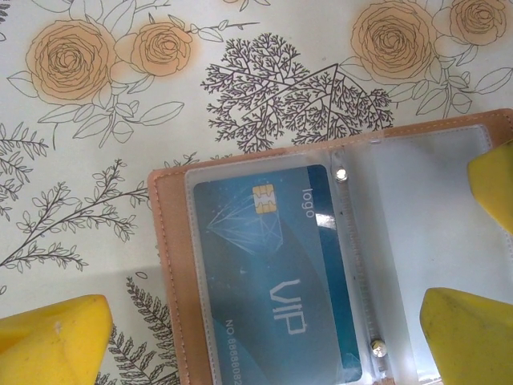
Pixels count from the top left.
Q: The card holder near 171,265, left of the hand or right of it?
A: Left.
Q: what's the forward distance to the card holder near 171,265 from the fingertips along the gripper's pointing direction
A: 3.4cm.
